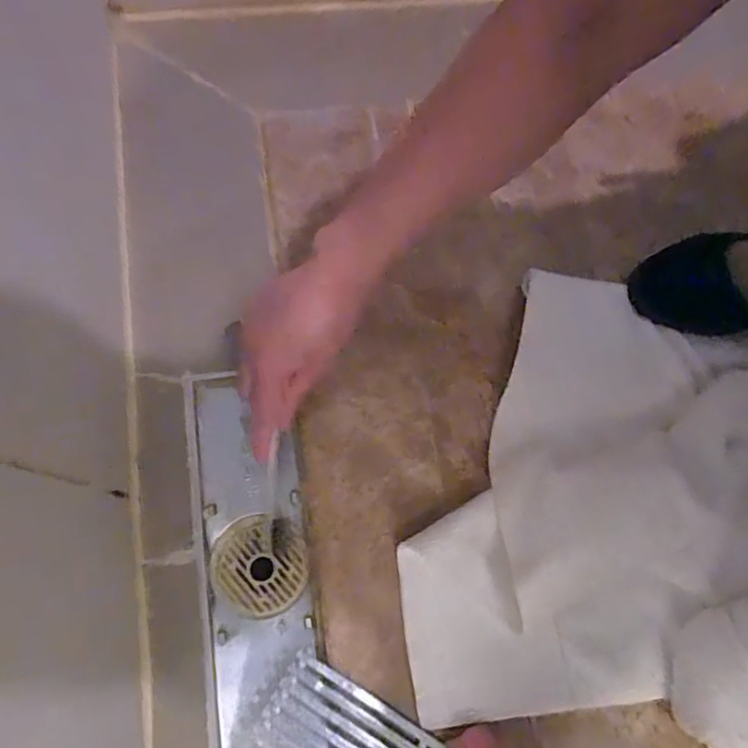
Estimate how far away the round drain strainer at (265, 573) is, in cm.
43.3
